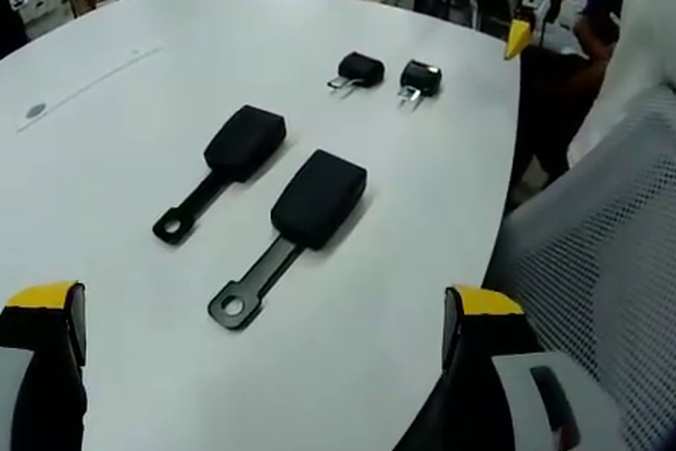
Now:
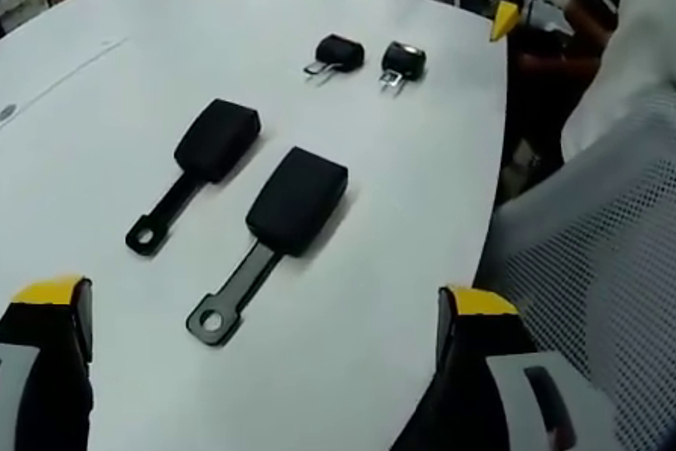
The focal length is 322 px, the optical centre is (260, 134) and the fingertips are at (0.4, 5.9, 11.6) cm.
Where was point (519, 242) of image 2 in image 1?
[528, 244]
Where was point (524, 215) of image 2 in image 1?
[533, 218]
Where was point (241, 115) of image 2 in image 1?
[268, 121]
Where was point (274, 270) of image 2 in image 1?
[295, 261]
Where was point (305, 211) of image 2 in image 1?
[326, 209]
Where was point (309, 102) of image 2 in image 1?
[332, 113]
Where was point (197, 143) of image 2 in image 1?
[226, 144]
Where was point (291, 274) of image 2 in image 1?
[310, 266]
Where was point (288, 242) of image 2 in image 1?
[308, 237]
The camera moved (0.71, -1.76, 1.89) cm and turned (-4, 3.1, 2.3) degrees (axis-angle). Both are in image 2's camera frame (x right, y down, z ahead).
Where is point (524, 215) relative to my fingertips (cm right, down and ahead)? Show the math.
Match in image 1: (533, 218)
Lens distortion: large, but it mostly cancels out here
Corrected for the turn = (533, 218) rotated by (4, -3.1, -2.3) degrees = (503, 181)
Disparity in y = 181 - 215 = -34 px
Pixels from centre = 181 - 134 = 47 px
Depth = (focal length · move down - pixels from centre · move ahead) / disparity = (322 · (-1.76) - 47 · 1.89) / (-34) = (-566.72 - 88.83) / (-34) = -655.55 / (-34) = 19.3 cm
Right of the camera ≈ 21.6 cm
Down from the camera ≈ 6.6 cm
From the fingertips = (right, down, depth) - fingertips = (21.6, 6.6, 19.3) - (0.4, 5.9, 11.6) = (21.2, 0.7, 7.7) cm
Between the fingers? no
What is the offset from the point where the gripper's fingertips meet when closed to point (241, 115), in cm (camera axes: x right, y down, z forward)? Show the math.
Match in image 1: (268, 121)
Lens distortion: small
Corrected for the turn = (268, 121) rotated by (4, -3.1, -2.3) degrees = (250, 98)
Disparity in y = 98 - 115 = -17 px
Pixels from centre = 98 - 134 = -36 px
Depth = (focal length · move down - pixels from centre · move ahead) / disparity = (322 · (-1.76) - (-36) · 1.89) / (-17) = (-566.72 - (-68.04)) / (-17) = -498.68 / (-17) = 29.3 cm
Right of the camera = (x - centre x) · depth / focal length = (241 - 260) · 29.3 / 322 = -1.7 cm
Down from the camera = (y - centre y) · depth / focal length = (115 - 134) · 29.3 / 322 = -1.7 cm
From the fingertips = (right, down, depth) - fingertips = (-1.7, -1.7, 29.3) - (0.4, 5.9, 11.6) = (-2.1, -7.6, 17.7) cm
Between the fingers? no
